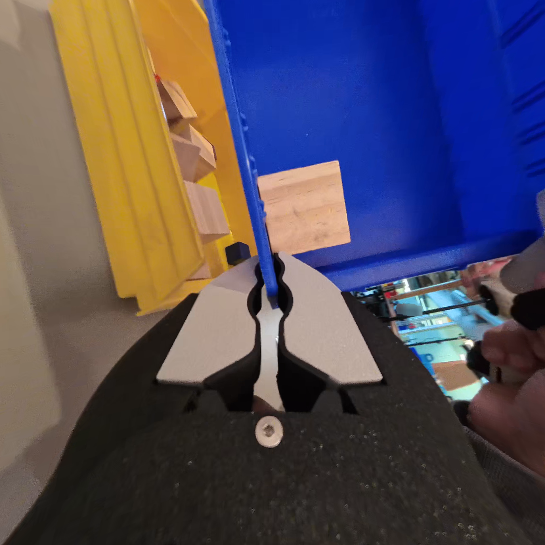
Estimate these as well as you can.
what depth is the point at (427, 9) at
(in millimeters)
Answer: Estimated at 199 mm.
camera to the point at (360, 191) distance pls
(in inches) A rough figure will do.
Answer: That's 8 in.
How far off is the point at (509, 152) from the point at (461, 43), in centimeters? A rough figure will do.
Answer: Approximately 10 cm.
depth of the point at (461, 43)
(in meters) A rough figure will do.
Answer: Looks like 0.18 m.
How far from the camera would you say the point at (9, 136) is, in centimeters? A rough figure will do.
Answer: I'd say 15 cm.
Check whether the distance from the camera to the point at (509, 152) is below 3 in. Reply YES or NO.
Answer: NO
